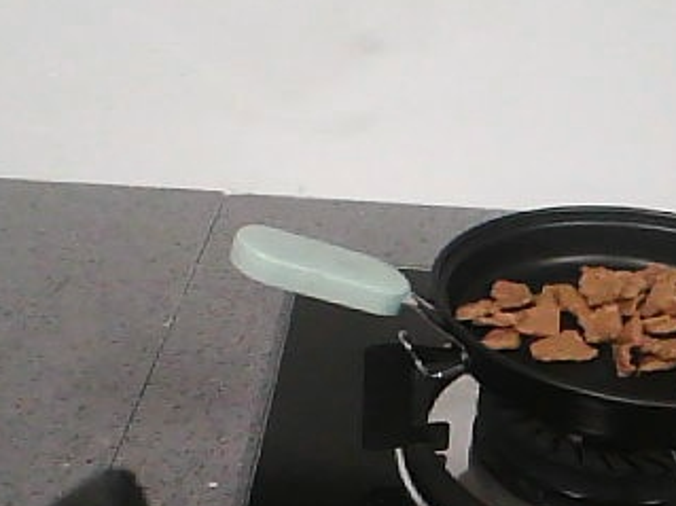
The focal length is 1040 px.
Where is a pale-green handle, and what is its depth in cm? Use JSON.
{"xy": [280, 259], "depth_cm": 35.2}
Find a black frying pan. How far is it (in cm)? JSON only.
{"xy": [541, 246], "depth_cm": 47.3}
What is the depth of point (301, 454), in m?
0.446
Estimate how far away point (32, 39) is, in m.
0.632
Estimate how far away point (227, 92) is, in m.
0.650
